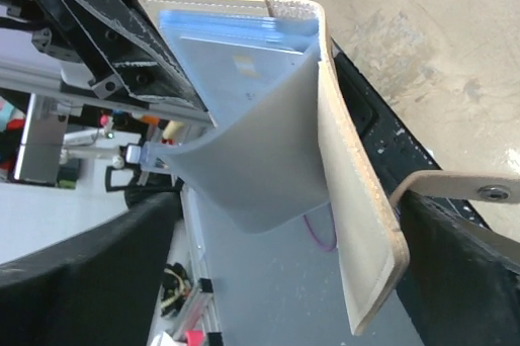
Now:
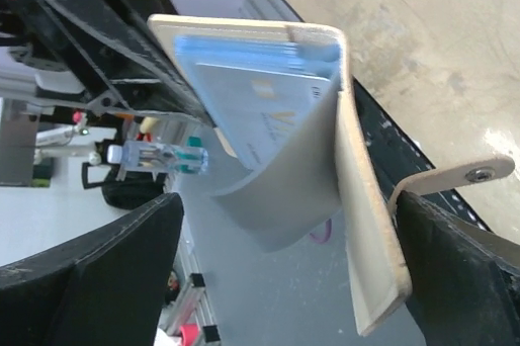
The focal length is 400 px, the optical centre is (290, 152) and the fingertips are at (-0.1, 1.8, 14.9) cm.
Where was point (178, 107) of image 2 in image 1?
[174, 92]
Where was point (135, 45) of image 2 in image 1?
[134, 26]
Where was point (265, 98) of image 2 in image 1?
[248, 76]
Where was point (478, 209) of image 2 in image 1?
[489, 220]
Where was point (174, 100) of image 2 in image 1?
[171, 84]
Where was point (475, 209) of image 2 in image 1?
[487, 220]
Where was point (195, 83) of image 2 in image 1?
[181, 59]
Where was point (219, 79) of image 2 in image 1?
[202, 54]
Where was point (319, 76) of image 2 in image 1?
[297, 51]
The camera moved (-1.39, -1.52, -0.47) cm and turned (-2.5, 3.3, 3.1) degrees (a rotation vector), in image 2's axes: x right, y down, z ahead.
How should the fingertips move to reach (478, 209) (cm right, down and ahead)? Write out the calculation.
Match in image 1: (489, 220)
Lens distortion: small
Without the rotation = (489, 220) rotated by (2.5, -3.3, -3.1) degrees = (463, 191)
Shift in y = 191 - 209 = -18 px
Pixels from centre = 191 - 152 = 39 px
Depth = (focal length × move down - pixels from centre × move ahead) / shift = (400 × (-1.52) - 39 × (-0.47)) / (-18) = (-608 - (-18.33)) / (-18) = -589.67 / (-18) = 32.8 cm
Right of the camera ≈ 15.6 cm
Down from the camera ≈ 4.7 cm
From the fingertips = (right, down, depth) - fingertips = (15.6, 4.7, 32.8) - (-0.1, 1.8, 14.9) = (15.7, 2.9, 17.9) cm
Between the fingers? no
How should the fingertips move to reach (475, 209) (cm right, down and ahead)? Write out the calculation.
Match in image 1: (487, 220)
Lens distortion: small
Without the rotation = (487, 220) rotated by (2.5, -3.3, -3.1) degrees = (461, 191)
Shift in y = 191 - 209 = -18 px
Pixels from centre = 191 - 152 = 39 px
Depth = (focal length × move down - pixels from centre × move ahead) / shift = (400 × (-1.52) - 39 × (-0.47)) / (-18) = (-608 - (-18.33)) / (-18) = -589.67 / (-18) = 32.8 cm
Right of the camera ≈ 15.4 cm
Down from the camera ≈ 4.7 cm
From the fingertips = (right, down, depth) - fingertips = (15.4, 4.7, 32.8) - (-0.1, 1.8, 14.9) = (15.5, 2.9, 17.9) cm
Between the fingers? no
